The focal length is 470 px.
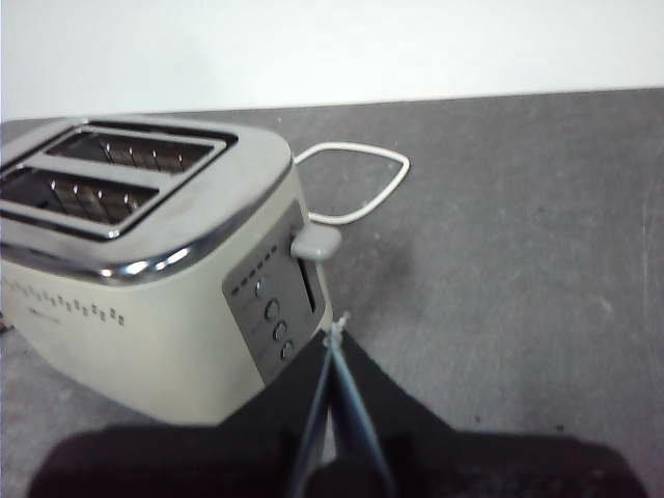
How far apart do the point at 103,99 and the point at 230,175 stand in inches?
29.87

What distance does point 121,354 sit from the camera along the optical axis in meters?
0.28

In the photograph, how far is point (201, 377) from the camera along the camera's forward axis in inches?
10.91

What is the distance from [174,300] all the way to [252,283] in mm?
48

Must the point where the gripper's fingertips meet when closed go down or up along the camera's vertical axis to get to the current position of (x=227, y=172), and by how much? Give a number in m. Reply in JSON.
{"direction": "up", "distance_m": 0.071}

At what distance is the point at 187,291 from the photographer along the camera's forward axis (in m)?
0.24

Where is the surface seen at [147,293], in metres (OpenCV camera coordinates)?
(-0.096, 0.023, 0.234)

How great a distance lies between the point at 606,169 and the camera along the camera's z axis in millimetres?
518

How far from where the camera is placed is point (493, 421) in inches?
12.80

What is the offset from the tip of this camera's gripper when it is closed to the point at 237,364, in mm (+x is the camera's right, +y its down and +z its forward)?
(-62, 45, 149)

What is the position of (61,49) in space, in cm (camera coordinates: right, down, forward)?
(-49.8, -35.5, 83.9)

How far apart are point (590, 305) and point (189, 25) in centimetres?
70.5

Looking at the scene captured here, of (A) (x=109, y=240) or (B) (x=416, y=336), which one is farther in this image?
(B) (x=416, y=336)

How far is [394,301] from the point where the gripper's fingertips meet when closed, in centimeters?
29.5

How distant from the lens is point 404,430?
80 mm

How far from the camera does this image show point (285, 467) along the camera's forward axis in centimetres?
6.4

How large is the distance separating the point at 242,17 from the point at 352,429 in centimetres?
75.5

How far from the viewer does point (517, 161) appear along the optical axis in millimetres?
559

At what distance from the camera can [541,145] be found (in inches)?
22.60

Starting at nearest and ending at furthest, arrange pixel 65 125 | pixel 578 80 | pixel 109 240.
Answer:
pixel 109 240, pixel 65 125, pixel 578 80

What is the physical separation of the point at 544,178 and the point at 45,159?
0.48m

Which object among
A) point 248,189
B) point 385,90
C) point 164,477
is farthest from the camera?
point 385,90

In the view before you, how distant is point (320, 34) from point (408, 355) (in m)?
0.54

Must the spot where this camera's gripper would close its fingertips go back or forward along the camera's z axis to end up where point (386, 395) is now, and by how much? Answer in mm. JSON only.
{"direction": "back", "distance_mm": 42}

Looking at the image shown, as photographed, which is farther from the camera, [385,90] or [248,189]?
[385,90]

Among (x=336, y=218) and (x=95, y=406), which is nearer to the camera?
(x=95, y=406)

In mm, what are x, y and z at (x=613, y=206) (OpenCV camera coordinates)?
(273, -40, 470)
